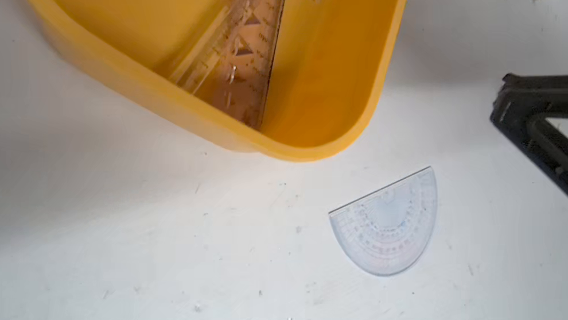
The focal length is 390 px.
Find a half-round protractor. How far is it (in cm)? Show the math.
Position in the image: (384, 227)
Edge pixels: (378, 190), (412, 264)
Span in pixels = sqrt((412 - 378)**2 + (264 - 190)**2) = 81 px
Physical span ~ 5.8 cm
Depth = focal length * physical span / span in pixels = 390 * 5.8 / 81 = 27.9 cm
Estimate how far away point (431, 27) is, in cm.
31.9
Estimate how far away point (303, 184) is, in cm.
23.9
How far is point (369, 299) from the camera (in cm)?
25.6
